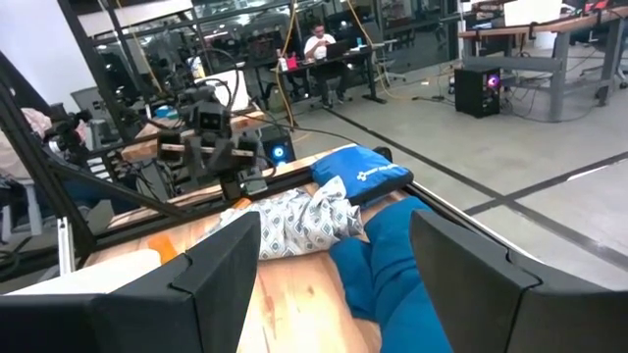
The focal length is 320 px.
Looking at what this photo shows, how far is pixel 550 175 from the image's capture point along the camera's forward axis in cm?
209.9

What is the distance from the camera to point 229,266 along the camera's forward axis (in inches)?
3.01

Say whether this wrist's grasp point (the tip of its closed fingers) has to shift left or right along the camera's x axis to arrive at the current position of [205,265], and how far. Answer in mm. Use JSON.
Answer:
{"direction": "left", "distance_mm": 34}

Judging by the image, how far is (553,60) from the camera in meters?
2.636

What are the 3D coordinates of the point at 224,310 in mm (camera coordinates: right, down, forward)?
(-21, 32, 74)

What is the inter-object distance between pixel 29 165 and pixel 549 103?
150.09 inches

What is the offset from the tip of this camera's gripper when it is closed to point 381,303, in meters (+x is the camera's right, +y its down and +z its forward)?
(0.075, 0.142, 0.287)

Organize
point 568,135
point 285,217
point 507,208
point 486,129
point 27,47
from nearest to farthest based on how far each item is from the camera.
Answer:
point 285,217 < point 507,208 < point 27,47 < point 568,135 < point 486,129

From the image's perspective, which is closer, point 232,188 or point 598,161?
point 232,188

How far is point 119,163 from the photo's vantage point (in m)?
1.773

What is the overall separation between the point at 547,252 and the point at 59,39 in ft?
10.453

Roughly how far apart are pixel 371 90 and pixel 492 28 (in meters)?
2.190

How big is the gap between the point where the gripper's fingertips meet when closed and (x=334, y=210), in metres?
0.442

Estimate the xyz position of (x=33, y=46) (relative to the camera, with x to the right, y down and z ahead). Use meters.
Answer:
(-1.875, -0.863, 2.119)

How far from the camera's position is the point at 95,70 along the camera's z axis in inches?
61.96

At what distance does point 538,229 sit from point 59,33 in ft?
10.444

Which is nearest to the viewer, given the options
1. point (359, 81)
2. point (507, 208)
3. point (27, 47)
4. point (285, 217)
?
point (285, 217)

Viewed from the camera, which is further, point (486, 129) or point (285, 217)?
point (486, 129)

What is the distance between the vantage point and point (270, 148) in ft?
8.322

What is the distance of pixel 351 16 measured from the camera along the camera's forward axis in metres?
4.520

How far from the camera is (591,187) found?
74.58 inches

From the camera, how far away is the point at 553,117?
2.797m

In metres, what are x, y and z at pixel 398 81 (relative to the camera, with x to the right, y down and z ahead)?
(1.481, -1.601, 5.467)

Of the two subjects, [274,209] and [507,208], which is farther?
[507,208]

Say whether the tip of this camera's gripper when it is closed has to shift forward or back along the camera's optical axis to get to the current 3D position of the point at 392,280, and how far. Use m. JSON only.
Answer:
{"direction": "forward", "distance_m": 0.286}

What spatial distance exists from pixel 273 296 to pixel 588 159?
2.578 meters

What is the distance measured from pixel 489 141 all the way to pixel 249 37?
3214 millimetres
